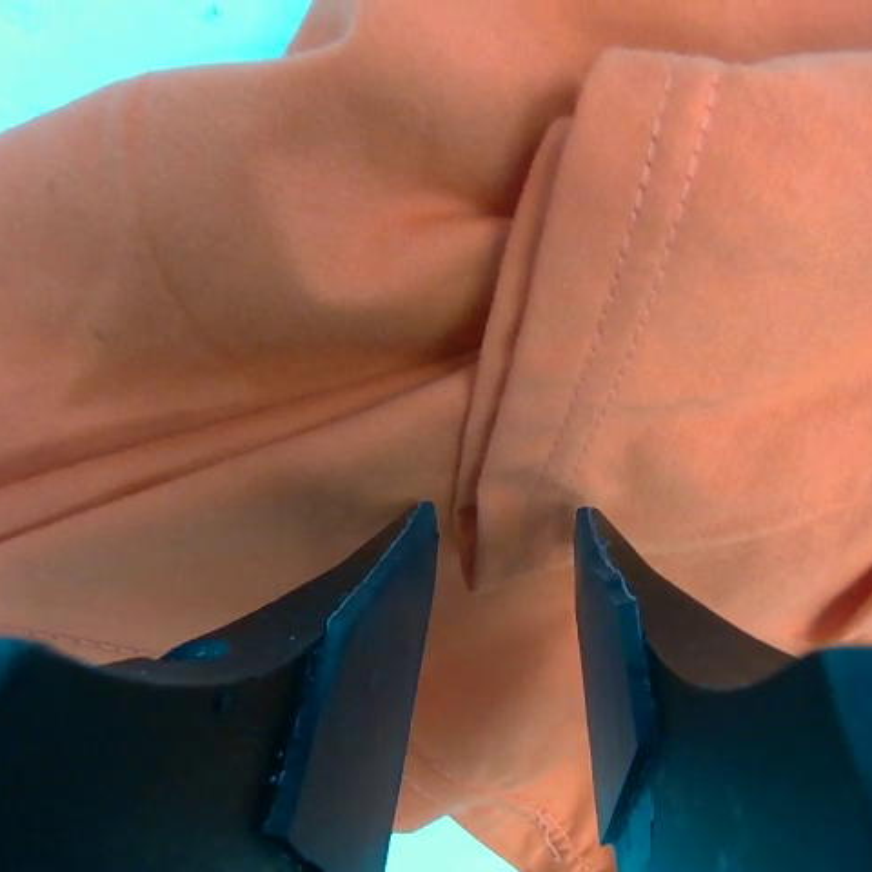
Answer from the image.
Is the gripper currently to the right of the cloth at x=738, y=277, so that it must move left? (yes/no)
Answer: No.
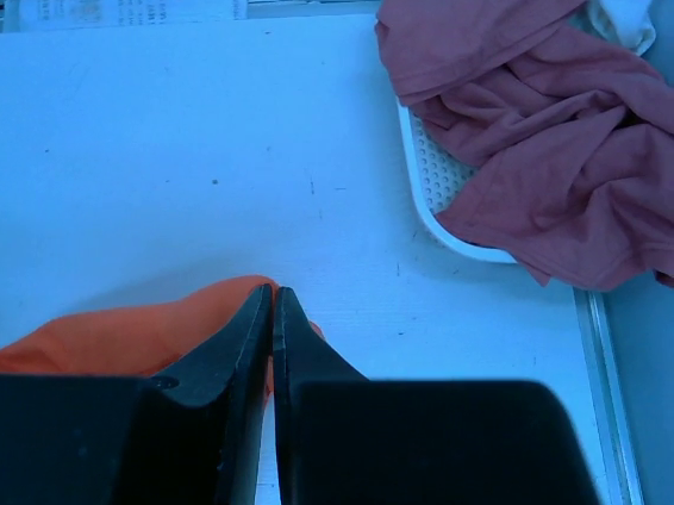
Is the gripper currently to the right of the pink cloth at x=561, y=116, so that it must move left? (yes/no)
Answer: No.
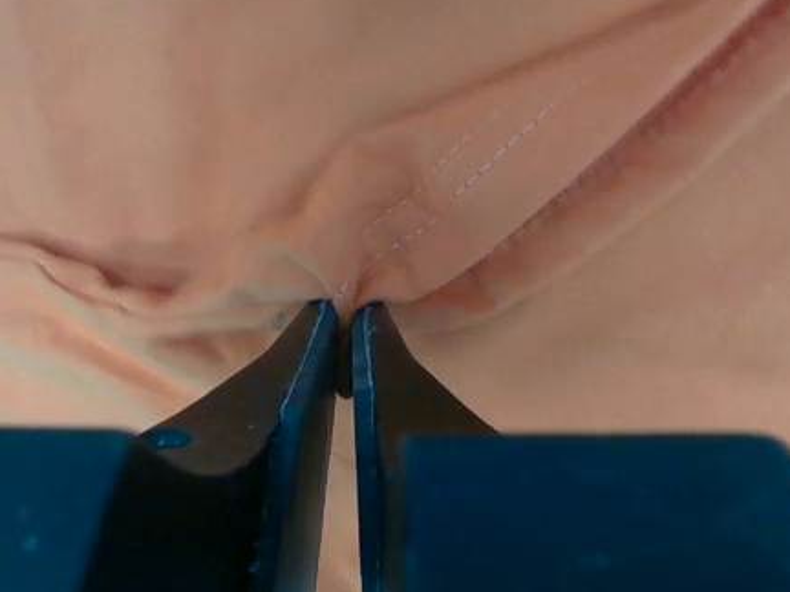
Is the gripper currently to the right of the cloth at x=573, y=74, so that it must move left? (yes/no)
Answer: No.
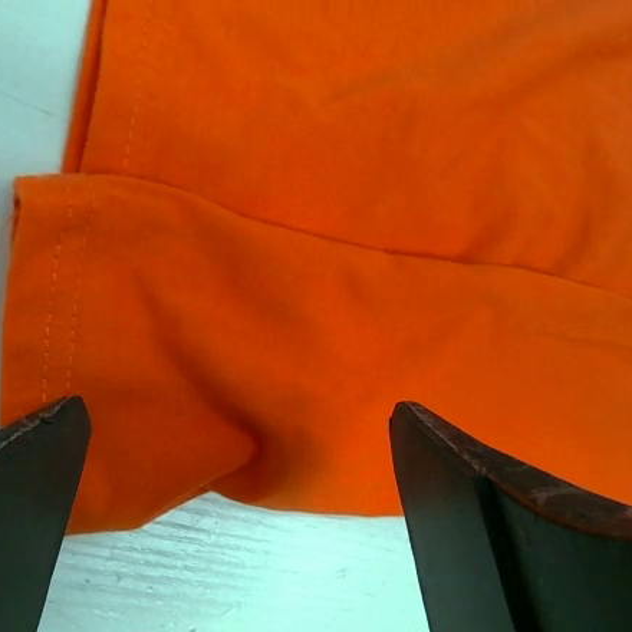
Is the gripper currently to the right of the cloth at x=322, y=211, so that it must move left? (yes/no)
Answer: No.
